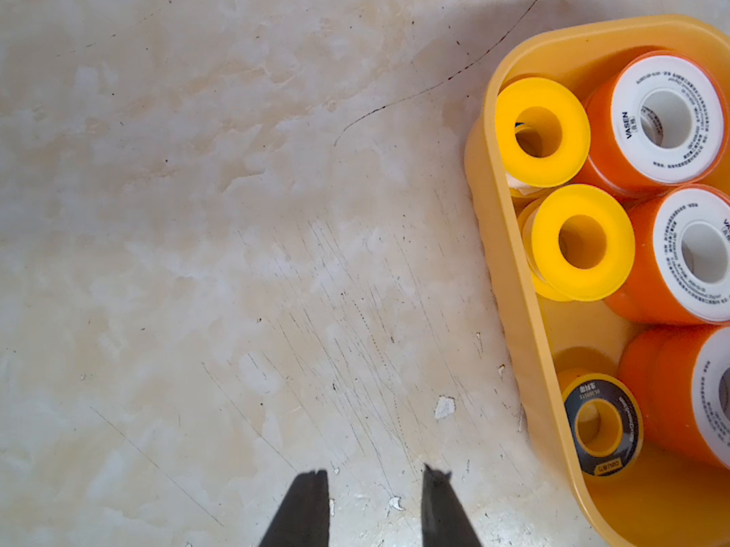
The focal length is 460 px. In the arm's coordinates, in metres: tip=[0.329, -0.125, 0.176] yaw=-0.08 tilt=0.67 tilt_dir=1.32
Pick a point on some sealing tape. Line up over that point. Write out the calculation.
Sealing tape: pixel (697, 270)
Going straight down, the gripper lands at: (324, 399)
Gap right in the image ≈ 0.200 m
Gap up in the image ≈ 0.065 m
Image right, in the arm's axes = (cos(yaw), sin(yaw)) = (cos(-0.08), sin(-0.08)) = (0.997, -0.080)
Image up, in the arm's axes = (-sin(yaw), cos(yaw)) = (0.080, 0.997)
Move = gap right · image right + gap up · image up = 0.200 · (0.997, -0.080) + 0.065 · (0.080, 0.997) = (0.205, 0.049) m
New position = tip + move = (0.329, -0.125) + (0.205, 0.049) = (0.534, -0.076) m
Distance to move = √(0.205² + 0.049²) = 0.211 m
Already lined up (within 0.02 m)? 0.211 ≥ 0.02, so no
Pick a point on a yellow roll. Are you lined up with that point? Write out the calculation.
Yellow roll: pixel (543, 129)
Going straight down, the gripper lands at: (324, 399)
Gap right in the image ≈ 0.117 m
Gap up in the image ≈ 0.139 m
Image right, in the arm's axes = (cos(yaw), sin(yaw)) = (cos(-0.08), sin(-0.08)) = (0.997, -0.080)
Image up, in the arm's axes = (-sin(yaw), cos(yaw)) = (0.080, 0.997)
Move = gap right · image right + gap up · image up = 0.117 · (0.997, -0.080) + 0.139 · (0.080, 0.997) = (0.128, 0.129) m
New position = tip + move = (0.329, -0.125) + (0.128, 0.129) = (0.457, 0.004) m
Distance to move = √(0.128² + 0.129²) = 0.182 m
Lined up (within 0.02 m)? 0.182 ≥ 0.02, so no
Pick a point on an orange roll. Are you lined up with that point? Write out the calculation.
Orange roll: pixel (656, 114)
Going straight down, the gripper lands at: (324, 399)
Gap right in the image ≈ 0.181 m
Gap up in the image ≈ 0.147 m
Image right, in the arm's axes = (cos(yaw), sin(yaw)) = (cos(-0.08), sin(-0.08)) = (0.997, -0.080)
Image up, in the arm's axes = (-sin(yaw), cos(yaw)) = (0.080, 0.997)
Move = gap right · image right + gap up · image up = 0.181 · (0.997, -0.080) + 0.147 · (0.080, 0.997) = (0.192, 0.132) m
New position = tip + move = (0.329, -0.125) + (0.192, 0.132) = (0.521, 0.007) m
Distance to move = √(0.192² + 0.132²) = 0.233 m
Lined up (within 0.02 m)? 0.233 ≥ 0.02, so no
